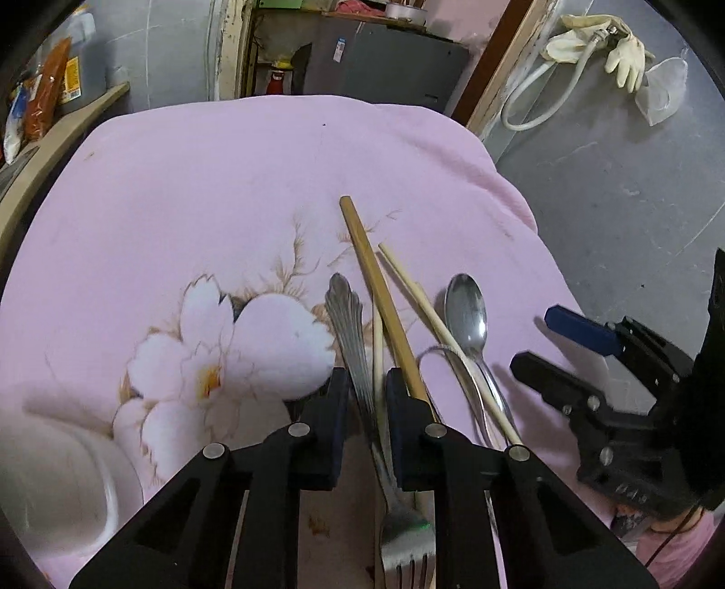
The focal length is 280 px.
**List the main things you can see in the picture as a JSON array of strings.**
["fork", "spoon", "wooden sticks", "table with a floral cover", "black gripper jaws", "white cylindrical object", "gloves", "clear plastic bag", "bottle"]

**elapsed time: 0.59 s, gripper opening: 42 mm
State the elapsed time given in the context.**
The elapsed time is 0.59 s.

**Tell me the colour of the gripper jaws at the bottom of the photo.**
The gripper jaws are black.

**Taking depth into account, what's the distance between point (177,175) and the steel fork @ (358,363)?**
approximately 18 cm

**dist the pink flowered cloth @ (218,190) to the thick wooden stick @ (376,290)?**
approximately 12 cm

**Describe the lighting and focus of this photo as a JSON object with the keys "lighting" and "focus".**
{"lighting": "soft and fairly even", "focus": "mostly sharp"}

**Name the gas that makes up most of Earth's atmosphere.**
Nitrogen makes up most of Earth's atmosphere.

